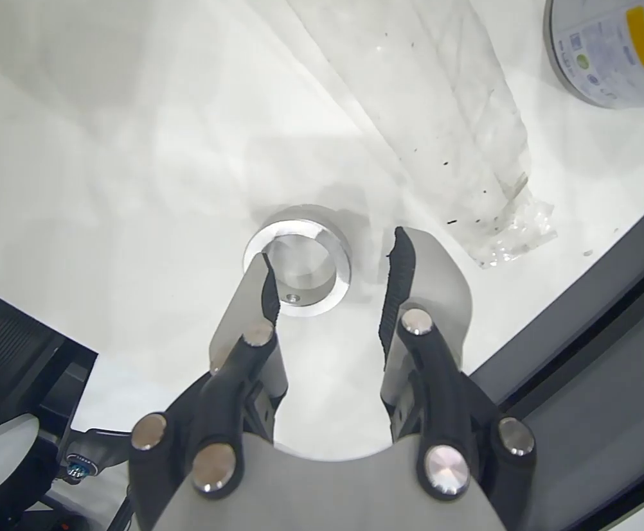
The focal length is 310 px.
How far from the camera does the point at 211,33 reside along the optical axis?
0.113 meters

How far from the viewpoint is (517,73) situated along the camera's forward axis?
10.6 cm

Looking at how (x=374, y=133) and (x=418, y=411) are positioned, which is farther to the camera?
(x=374, y=133)

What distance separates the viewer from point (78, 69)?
0.123 metres

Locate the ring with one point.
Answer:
(297,277)

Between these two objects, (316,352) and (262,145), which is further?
(316,352)

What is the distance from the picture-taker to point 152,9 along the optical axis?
0.111 m

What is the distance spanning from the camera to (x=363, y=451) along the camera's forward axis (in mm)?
207

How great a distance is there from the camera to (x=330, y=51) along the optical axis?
74 millimetres

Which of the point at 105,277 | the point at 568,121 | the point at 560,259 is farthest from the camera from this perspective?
the point at 105,277

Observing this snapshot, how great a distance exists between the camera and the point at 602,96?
9.4cm

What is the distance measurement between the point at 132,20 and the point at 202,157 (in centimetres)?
5.6

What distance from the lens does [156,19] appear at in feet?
0.369

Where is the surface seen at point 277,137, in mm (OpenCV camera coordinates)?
(-19, -54, 127)

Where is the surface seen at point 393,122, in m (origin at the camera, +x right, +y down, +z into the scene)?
(0.021, -0.043, 0.088)

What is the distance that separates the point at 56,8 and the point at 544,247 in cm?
23.2

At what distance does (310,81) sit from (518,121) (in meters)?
0.081

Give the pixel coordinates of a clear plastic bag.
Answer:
(456, 110)

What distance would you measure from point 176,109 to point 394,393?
0.136m
